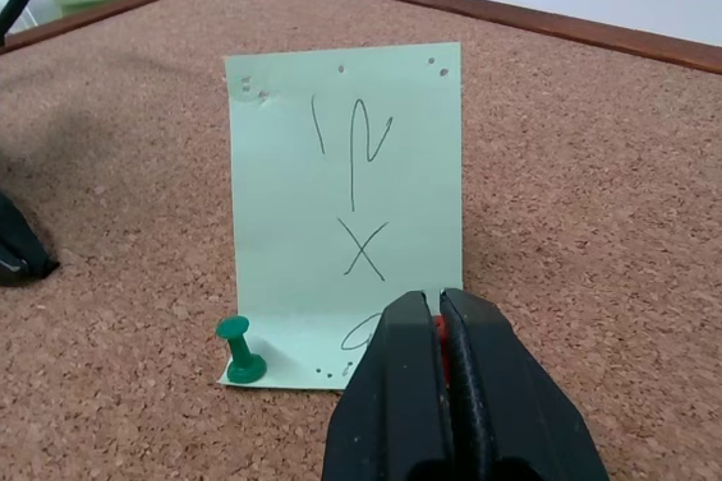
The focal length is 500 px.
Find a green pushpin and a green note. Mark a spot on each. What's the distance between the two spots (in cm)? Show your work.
Green pushpin: pixel (245, 369), depth ≈ 10.4 cm
Green note: pixel (345, 134), depth ≈ 11.0 cm
Gap in the image plane ≈ 5.5 cm
Depth gap = 11.0 - 10.4 = 0.6 cm
Distance = sqrt(gap in the image plane^2 + depth gap^2) = sqrt(5.5^2 + 0.6^2) = 5.5 cm
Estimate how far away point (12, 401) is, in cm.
10.6
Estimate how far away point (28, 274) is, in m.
0.134
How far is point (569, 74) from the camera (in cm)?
19.0
